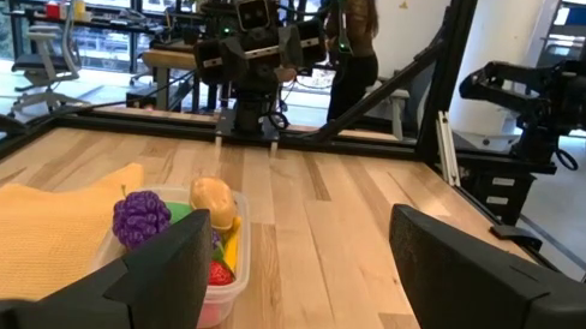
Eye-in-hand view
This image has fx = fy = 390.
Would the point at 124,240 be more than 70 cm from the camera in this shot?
no

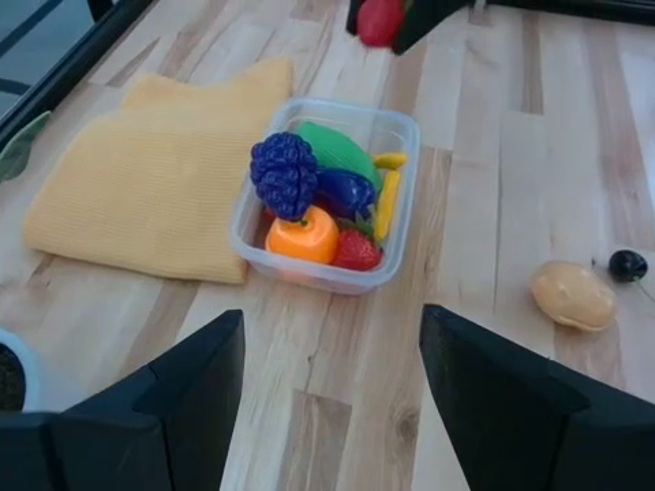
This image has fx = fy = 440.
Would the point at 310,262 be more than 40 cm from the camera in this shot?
no

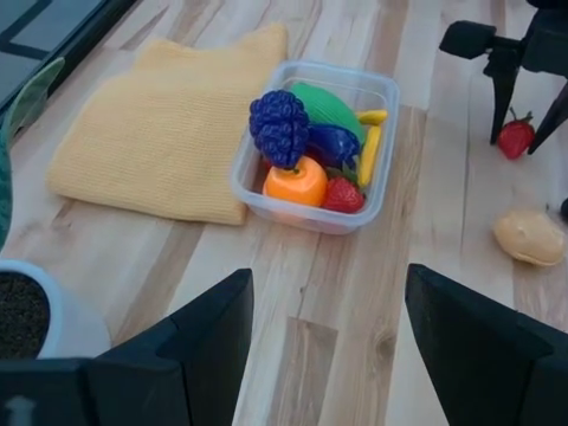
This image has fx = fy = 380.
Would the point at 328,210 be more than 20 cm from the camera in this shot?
yes

